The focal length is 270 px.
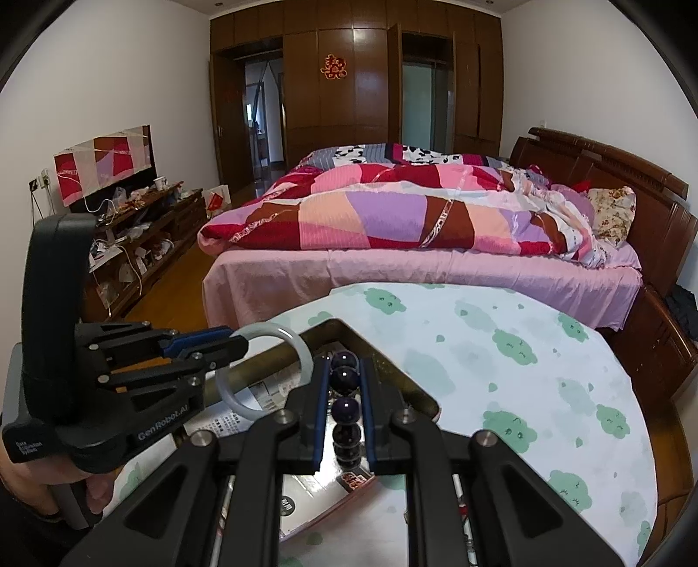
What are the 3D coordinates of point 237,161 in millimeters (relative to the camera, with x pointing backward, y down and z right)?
(-3187, -1900, -1447)

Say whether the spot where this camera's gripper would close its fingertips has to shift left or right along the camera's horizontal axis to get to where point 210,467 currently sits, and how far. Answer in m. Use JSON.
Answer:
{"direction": "left", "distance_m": 0.038}

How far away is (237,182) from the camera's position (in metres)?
3.276

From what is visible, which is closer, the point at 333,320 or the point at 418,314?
the point at 333,320

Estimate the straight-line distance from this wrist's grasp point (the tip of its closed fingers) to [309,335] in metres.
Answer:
0.147

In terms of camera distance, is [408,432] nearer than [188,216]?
Yes

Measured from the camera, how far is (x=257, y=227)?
0.814 m

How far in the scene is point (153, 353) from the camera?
0.149 meters

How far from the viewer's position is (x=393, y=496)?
0.173 m

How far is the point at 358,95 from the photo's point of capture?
7.860ft

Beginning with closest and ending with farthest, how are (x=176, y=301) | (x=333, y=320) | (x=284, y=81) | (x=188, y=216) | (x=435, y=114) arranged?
(x=333, y=320) < (x=176, y=301) < (x=188, y=216) < (x=284, y=81) < (x=435, y=114)

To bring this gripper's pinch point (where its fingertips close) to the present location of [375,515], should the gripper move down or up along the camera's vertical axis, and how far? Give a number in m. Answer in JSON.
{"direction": "down", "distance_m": 0.138}

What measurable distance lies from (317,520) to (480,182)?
1.262 metres

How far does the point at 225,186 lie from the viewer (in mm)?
2750

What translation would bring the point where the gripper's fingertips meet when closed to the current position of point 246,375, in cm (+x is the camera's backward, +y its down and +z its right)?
(-11.2, 3.9, -9.2)

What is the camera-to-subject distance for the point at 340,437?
11.7cm

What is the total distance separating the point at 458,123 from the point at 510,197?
2234 millimetres

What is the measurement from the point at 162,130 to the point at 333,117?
187.2cm

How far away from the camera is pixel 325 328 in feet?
0.930

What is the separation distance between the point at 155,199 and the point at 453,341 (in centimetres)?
193.1

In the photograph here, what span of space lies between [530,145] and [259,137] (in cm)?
387.9

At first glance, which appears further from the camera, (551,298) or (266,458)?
(551,298)

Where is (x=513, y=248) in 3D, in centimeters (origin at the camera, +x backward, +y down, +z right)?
(-77.7, -17.0, 59.7)

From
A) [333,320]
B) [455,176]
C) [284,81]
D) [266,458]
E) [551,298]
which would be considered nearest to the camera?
[266,458]

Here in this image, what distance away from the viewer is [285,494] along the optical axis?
0.172m

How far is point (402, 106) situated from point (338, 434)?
3.069m

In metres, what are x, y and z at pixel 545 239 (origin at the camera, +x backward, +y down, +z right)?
(-0.790, -0.225, 0.786)
